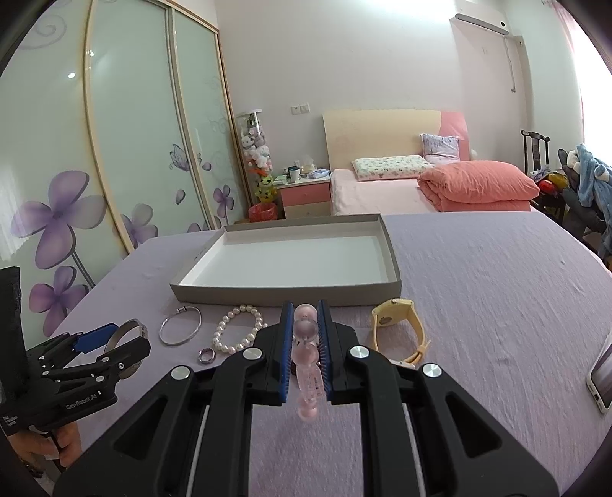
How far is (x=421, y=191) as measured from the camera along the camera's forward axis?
1.455m

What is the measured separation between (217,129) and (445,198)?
185.7cm

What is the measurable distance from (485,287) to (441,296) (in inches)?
2.99

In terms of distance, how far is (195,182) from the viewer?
4.976ft

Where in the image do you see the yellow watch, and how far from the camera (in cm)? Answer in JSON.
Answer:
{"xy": [398, 325], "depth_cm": 24.0}

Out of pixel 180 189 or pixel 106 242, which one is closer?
pixel 106 242

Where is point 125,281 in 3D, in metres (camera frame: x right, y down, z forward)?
(-0.413, 0.075, 0.423)

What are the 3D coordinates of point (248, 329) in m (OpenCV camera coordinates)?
(-0.070, 0.099, 0.271)

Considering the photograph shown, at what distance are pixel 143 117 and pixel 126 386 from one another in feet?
4.499

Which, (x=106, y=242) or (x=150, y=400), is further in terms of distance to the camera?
(x=106, y=242)

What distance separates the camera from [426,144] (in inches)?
73.62

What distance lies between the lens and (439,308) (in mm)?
246

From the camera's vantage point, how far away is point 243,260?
41.7 cm

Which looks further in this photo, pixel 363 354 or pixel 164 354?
pixel 164 354

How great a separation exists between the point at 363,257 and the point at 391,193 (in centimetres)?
126.1

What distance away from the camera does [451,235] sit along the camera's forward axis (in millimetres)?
381

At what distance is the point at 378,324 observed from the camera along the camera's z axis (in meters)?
0.236

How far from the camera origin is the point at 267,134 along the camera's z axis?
214.4 cm
